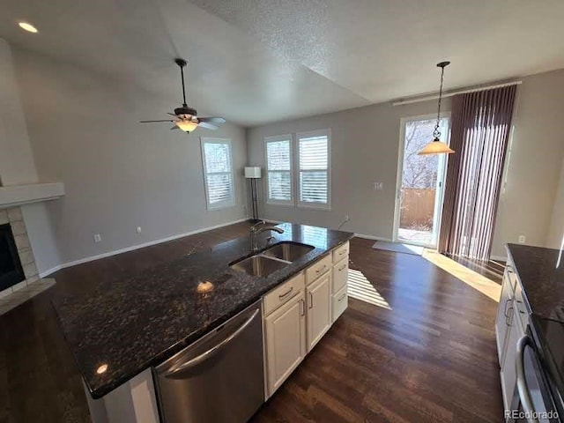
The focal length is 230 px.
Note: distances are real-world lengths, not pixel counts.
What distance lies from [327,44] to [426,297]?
2.94m

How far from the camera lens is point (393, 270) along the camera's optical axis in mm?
3318

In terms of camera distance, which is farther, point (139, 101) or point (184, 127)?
point (139, 101)

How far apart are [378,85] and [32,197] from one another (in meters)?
5.12

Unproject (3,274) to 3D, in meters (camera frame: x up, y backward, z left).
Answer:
(-0.84, -3.03, 3.71)

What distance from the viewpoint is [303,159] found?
5543 millimetres

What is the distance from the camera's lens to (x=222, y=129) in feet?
19.0

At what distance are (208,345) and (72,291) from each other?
3.23 meters

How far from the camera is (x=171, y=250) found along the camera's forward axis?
439 centimetres

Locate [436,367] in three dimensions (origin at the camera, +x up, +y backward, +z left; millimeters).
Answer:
(-1193, -1731, -1180)

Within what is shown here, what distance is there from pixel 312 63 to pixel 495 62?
6.93 feet

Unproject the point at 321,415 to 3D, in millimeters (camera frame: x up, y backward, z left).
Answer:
(-1278, -1422, -246)

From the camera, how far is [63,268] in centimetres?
372

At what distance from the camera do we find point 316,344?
1971 mm

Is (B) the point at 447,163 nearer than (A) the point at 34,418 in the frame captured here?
No

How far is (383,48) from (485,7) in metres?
0.78

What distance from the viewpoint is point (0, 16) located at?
2490mm

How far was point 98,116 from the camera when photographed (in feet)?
12.7

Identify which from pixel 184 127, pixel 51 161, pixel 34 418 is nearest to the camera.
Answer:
pixel 34 418

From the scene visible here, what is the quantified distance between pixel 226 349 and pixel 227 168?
18.1ft

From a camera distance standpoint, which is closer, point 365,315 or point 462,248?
point 365,315

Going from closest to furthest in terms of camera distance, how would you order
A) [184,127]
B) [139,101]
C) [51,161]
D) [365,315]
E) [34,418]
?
[34,418] < [365,315] < [184,127] < [51,161] < [139,101]

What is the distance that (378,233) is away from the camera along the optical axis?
184 inches
